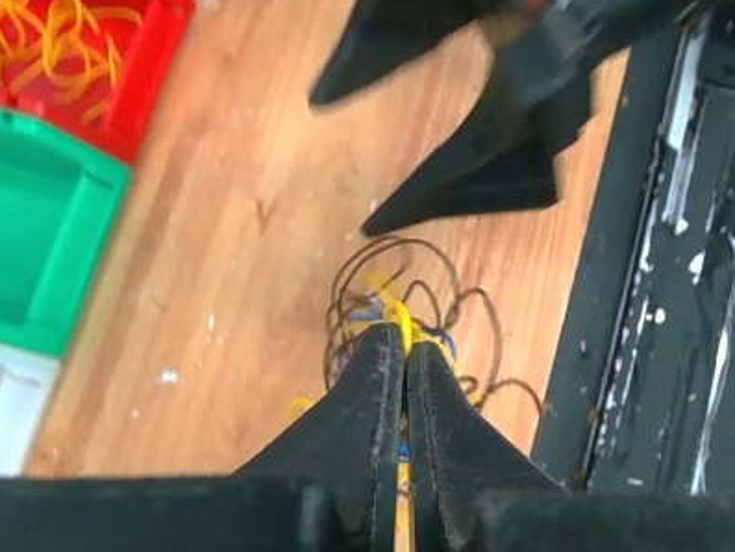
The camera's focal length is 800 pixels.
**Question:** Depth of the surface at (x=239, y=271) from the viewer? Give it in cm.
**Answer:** approx. 51.1 cm

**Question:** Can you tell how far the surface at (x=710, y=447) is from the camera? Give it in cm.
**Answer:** approx. 48.7 cm

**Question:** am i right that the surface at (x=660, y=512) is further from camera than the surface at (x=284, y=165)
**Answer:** no

